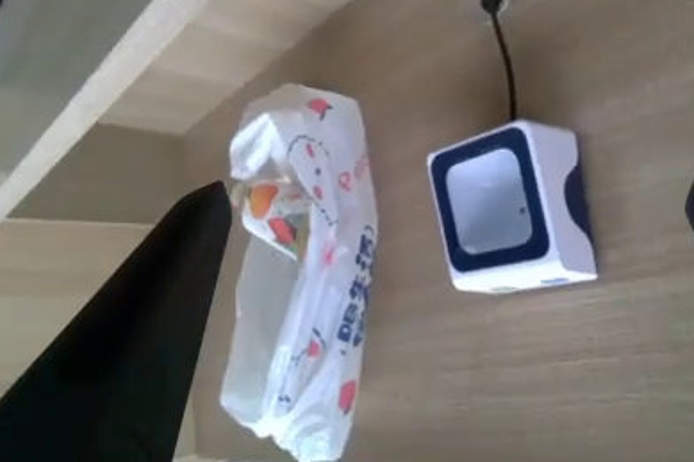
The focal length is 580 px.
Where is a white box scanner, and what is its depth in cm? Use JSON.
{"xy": [505, 175], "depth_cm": 39.6}
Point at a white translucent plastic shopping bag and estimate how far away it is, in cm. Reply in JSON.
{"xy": [298, 152], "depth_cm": 48.8}
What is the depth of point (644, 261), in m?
0.383
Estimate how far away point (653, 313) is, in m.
0.377
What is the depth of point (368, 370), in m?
0.552
